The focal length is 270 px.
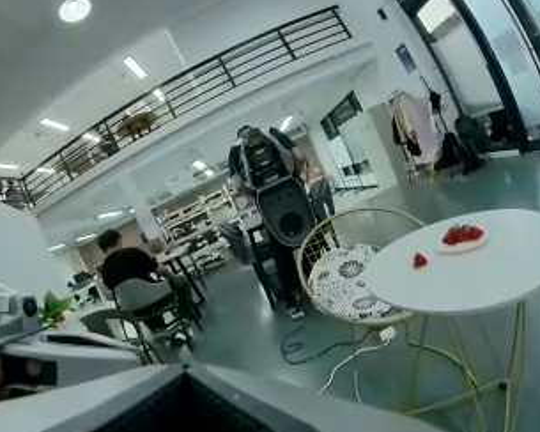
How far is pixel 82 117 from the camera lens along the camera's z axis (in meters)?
4.588

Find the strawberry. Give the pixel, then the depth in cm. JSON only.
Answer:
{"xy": [418, 259], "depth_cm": 63.1}

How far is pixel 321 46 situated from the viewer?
4.869 metres

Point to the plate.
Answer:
(462, 246)

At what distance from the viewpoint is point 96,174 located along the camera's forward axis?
14.932ft

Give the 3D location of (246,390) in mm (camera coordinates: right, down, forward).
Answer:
(-5, 57, 78)

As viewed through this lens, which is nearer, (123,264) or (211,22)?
(123,264)

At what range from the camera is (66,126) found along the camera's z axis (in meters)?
4.512

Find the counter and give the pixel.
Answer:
(493, 266)

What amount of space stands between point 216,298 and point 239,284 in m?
0.350

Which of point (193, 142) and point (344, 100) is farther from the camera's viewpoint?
point (344, 100)

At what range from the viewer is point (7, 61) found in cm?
295.8

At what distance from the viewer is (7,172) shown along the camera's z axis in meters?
4.214

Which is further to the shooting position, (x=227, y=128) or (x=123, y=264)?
(x=227, y=128)

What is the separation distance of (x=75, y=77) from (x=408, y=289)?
595.7 centimetres

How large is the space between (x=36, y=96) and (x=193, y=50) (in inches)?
128.38

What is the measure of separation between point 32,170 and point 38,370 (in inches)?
260.20

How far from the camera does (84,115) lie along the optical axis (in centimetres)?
458.5

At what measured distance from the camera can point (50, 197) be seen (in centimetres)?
447.3

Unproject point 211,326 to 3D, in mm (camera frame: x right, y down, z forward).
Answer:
(-532, 1079, 2430)
